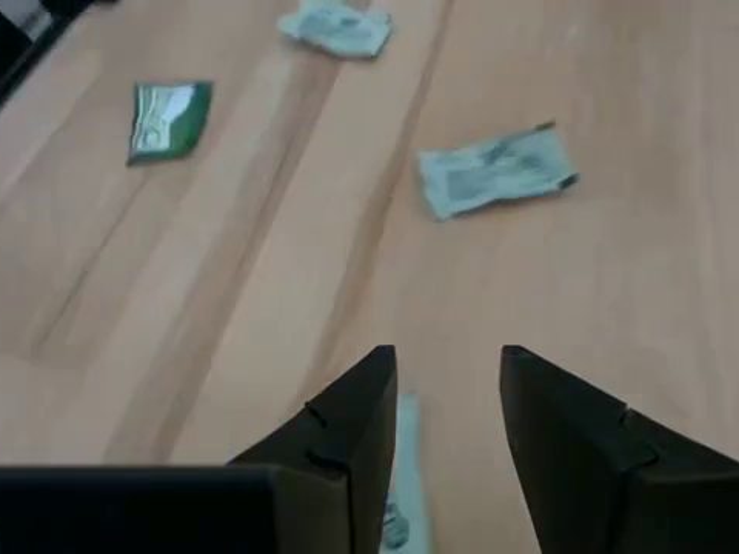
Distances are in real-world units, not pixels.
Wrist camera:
The estimated distance from pixel (630, 450) to pixel (157, 223) is 21cm.
Of pixel (265, 60) and pixel (381, 194), the one with the larger depth is pixel (265, 60).
Taking depth into account, pixel (381, 194) and pixel (239, 347) are 8cm apart.
From where the picture was taken, pixel (414, 230) is about 19cm away.
Pixel (630, 450) has a depth from the camera of 6cm.
Looking at pixel (157, 223) and pixel (530, 334), what sits nearer the lens is pixel (530, 334).
From the lens, pixel (239, 347) is about 18cm away.
